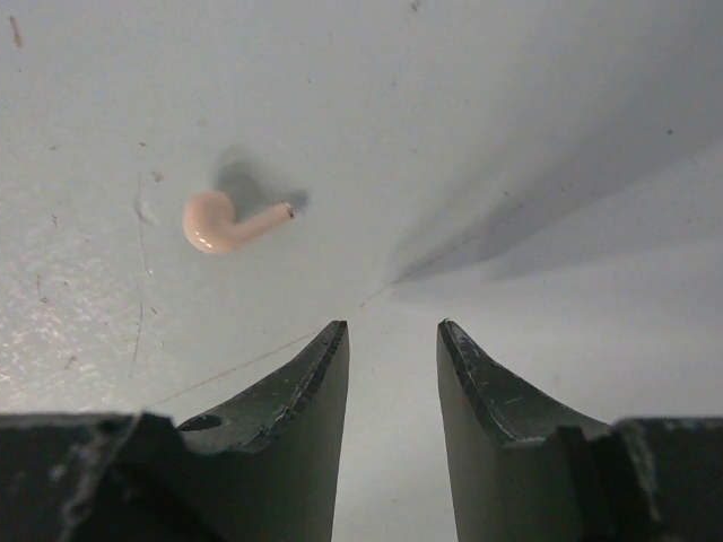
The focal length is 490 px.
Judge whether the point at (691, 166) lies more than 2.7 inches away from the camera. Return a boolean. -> True
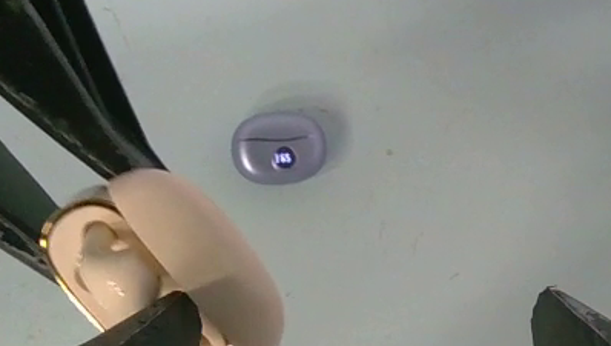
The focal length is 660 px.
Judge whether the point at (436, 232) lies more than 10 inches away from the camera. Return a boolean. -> True
